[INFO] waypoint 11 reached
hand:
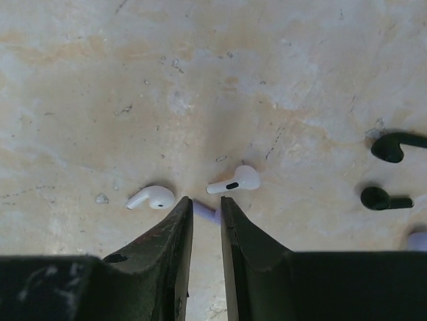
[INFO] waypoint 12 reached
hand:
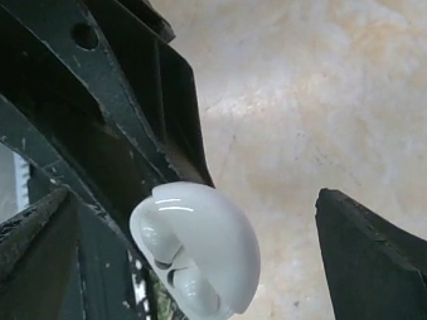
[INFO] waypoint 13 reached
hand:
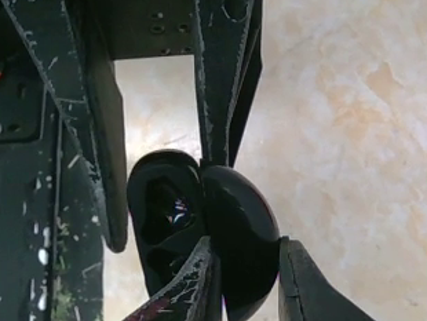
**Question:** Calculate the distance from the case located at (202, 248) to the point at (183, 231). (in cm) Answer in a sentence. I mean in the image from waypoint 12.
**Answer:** The real-world distance between the case located at (202, 248) and the point at (183, 231) is approximately 0.8 cm.

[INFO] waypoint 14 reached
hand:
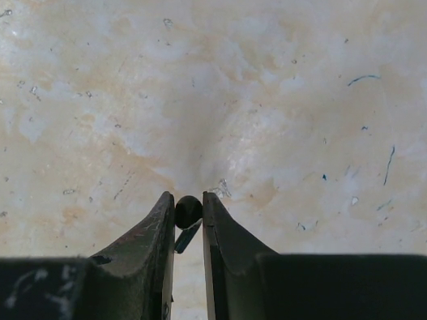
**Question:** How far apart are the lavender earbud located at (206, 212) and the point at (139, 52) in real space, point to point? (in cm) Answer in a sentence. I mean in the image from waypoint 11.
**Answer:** The lavender earbud located at (206, 212) and the point at (139, 52) sit about 10.1 cm from each other.

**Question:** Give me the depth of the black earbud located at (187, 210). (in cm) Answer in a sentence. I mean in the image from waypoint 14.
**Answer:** From the lens, the black earbud located at (187, 210) is about 14.0 cm away.

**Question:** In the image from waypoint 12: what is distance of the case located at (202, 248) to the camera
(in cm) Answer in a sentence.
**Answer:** The case located at (202, 248) lies at roughly 14.6 cm from the camera.

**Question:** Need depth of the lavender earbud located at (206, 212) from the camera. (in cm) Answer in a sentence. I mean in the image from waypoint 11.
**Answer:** The distance from the camera to the lavender earbud located at (206, 212) is 18.3 cm.

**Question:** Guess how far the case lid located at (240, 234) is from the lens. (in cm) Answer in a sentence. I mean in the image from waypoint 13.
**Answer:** The case lid located at (240, 234) has a depth from the camera of 14.0 cm.

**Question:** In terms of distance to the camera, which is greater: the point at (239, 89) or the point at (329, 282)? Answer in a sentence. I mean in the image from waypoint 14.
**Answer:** From the camera's viewpoint, the farther of the point at (239, 89) and the point at (329, 282) is the point at (239, 89).

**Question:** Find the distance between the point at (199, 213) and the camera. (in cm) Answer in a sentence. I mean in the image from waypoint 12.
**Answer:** The estimated depth of the point at (199, 213) from the camera is 14.7 cm.

